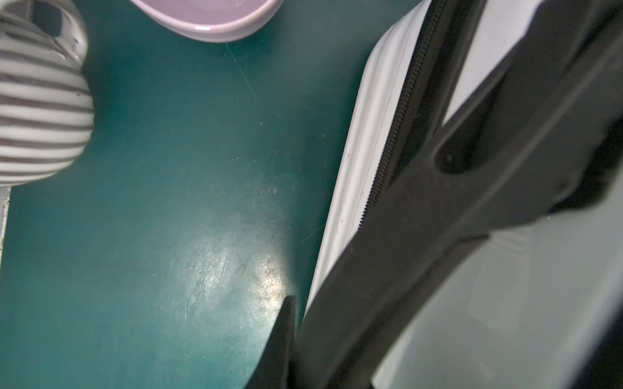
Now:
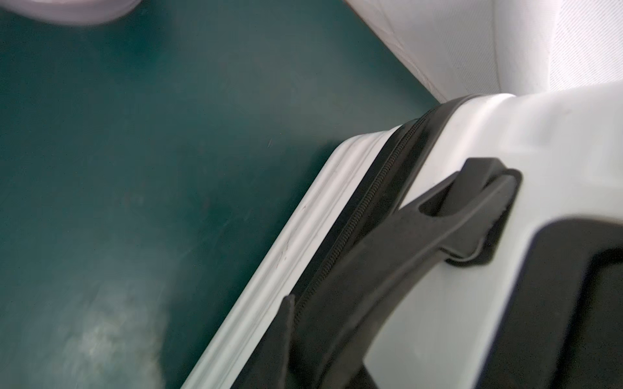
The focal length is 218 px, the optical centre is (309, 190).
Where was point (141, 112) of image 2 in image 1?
[269, 111]
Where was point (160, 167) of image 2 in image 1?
[286, 162]
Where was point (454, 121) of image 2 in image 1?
out of view
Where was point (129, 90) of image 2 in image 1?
[260, 90]
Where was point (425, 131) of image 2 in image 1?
moved
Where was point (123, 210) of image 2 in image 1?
[259, 202]
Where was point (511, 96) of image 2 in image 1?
out of view
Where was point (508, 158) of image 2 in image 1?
out of view
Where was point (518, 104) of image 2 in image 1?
out of view
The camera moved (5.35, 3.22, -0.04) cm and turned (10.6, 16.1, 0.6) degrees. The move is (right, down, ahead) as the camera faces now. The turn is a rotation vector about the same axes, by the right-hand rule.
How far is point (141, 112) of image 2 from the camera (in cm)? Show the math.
Same point in image 1: (269, 111)
Lens distortion: small
With the camera's turn undone = (269, 111) rotated by (-10.6, -16.1, -0.6) degrees = (203, 150)
Disparity in x = 203 − 141 = 62 px
Pixels from centre = 203 − 309 = -106 px
Depth = (focal length × move right − pixels from centre × move ahead) / disparity = (218 × 5.35 − (-106) × (-0.04)) / 62 = (1166.3 − 4.24) / 62 = 1162.06 / 62 = 18.7 cm
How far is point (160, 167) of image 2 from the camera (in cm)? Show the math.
Same point in image 1: (286, 162)
Lens distortion: small
With the camera's turn undone = (286, 162) rotated by (-10.6, -16.1, -0.6) degrees = (220, 203)
Disparity in x = 220 − 160 = 60 px
Pixels from centre = 220 − 309 = -89 px
Depth = (focal length × move right − pixels from centre × move ahead) / disparity = (218 × 5.35 − (-89) × (-0.04)) / 60 = (1166.3 − 3.56) / 60 = 1162.74 / 60 = 19.4 cm
